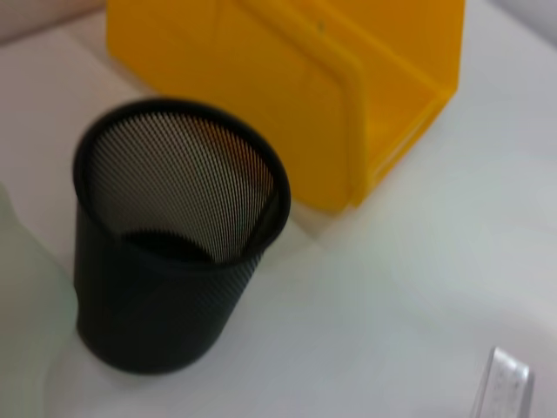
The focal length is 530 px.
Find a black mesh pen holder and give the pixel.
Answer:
[175, 262]

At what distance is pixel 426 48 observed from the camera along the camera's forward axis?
361mm

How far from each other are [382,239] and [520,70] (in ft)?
0.865

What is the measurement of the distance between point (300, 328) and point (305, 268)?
3.8cm

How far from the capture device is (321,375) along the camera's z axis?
0.907 feet

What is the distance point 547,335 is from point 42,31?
0.379 metres

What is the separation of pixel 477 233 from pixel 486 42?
0.228 metres

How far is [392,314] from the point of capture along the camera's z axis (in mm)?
309

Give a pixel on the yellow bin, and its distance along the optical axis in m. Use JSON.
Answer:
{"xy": [305, 87], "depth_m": 0.279}

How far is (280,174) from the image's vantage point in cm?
21.3

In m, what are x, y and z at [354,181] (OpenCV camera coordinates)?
(0.047, -0.017, 0.301)

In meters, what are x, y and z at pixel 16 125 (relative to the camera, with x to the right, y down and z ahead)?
(-0.147, -0.049, 0.307)

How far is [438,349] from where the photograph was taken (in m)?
0.305

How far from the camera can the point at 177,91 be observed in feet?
1.104

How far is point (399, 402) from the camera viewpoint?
28.0 cm

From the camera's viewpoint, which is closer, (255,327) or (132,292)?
(132,292)

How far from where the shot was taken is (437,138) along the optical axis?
407mm

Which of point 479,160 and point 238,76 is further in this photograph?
point 479,160

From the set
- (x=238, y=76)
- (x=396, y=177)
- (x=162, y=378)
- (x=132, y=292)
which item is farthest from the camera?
(x=396, y=177)
